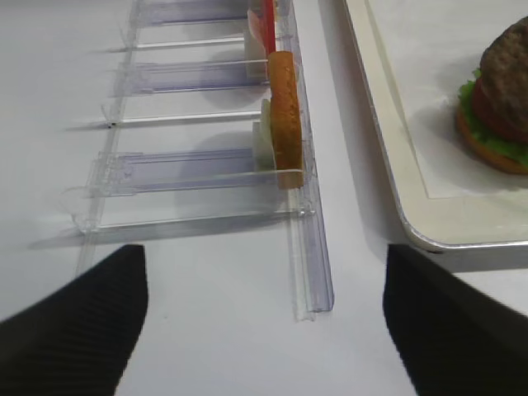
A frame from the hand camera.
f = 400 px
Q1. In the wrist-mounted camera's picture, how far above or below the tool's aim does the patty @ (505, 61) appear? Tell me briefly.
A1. A correction of 1.5 inches up.

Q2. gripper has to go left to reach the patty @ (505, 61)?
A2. no

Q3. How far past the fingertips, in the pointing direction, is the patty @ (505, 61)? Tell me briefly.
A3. 9.4 inches forward.

